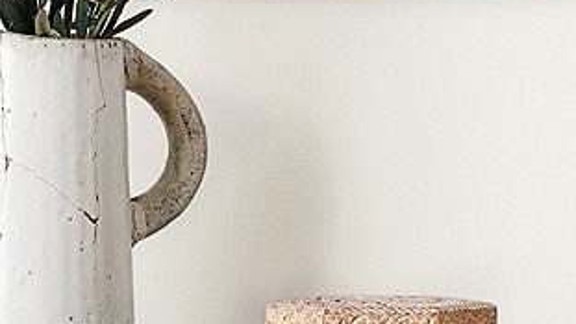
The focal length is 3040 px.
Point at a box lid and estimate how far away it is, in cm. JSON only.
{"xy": [382, 313], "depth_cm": 214.3}
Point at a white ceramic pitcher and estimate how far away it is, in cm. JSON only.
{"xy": [39, 239], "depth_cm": 217.2}
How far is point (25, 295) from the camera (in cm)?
217.0
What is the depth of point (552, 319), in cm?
241.7
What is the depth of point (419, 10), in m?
2.431
